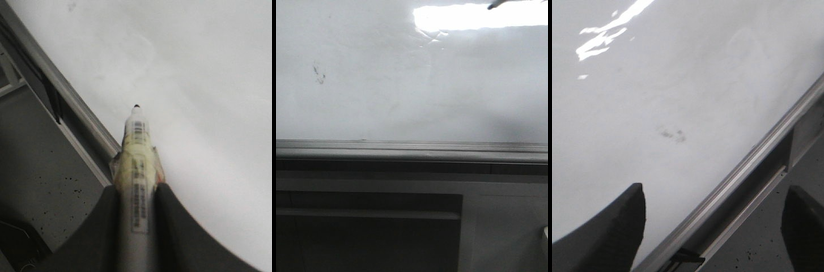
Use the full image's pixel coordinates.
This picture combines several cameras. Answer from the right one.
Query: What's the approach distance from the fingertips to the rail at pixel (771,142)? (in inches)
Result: Still 7.6 in.
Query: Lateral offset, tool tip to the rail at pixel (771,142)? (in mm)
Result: 68 mm to the right to line up with the rail at pixel (771,142).
